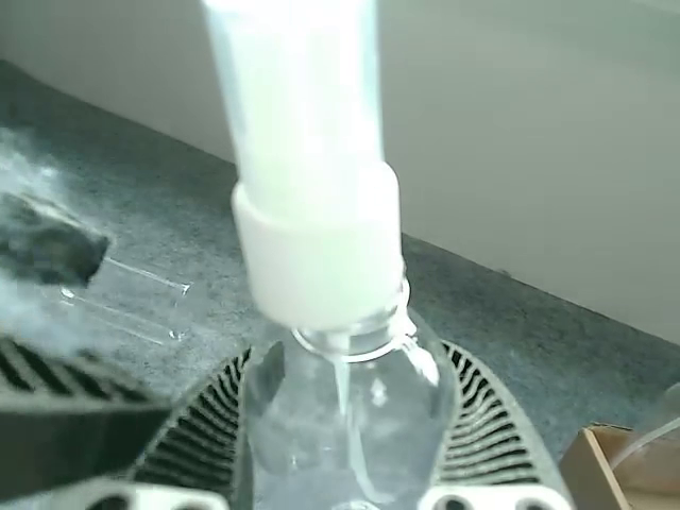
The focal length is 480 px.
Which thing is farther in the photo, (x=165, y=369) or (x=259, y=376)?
(x=165, y=369)

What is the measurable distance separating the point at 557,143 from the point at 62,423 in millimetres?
396

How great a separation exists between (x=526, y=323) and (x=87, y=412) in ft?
1.14

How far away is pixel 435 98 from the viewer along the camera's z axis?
0.43 m

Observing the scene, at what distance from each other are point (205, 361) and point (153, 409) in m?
0.15

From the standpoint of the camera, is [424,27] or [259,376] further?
[424,27]

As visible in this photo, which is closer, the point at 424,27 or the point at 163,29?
the point at 424,27

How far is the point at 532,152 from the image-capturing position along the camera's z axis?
0.41 m

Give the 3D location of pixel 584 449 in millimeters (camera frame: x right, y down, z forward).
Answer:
(119, 100, 247)

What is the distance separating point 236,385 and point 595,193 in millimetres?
394

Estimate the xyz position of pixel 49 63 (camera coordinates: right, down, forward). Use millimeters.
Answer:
(-369, -235, 583)

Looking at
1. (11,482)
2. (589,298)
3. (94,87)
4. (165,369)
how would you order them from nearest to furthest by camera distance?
(11,482) → (165,369) → (589,298) → (94,87)

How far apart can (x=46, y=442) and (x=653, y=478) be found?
0.917 feet

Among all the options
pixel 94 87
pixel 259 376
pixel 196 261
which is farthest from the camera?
pixel 94 87

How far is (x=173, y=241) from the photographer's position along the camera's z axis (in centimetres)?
38.2

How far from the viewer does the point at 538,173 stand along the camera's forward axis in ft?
1.37

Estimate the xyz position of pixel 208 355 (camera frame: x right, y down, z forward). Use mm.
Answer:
(-87, 60, 289)

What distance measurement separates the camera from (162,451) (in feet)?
0.25

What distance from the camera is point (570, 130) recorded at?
0.40m

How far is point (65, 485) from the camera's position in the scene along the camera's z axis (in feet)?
0.45

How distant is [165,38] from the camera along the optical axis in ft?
1.66

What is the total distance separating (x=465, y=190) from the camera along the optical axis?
0.45 metres

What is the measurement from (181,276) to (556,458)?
273mm
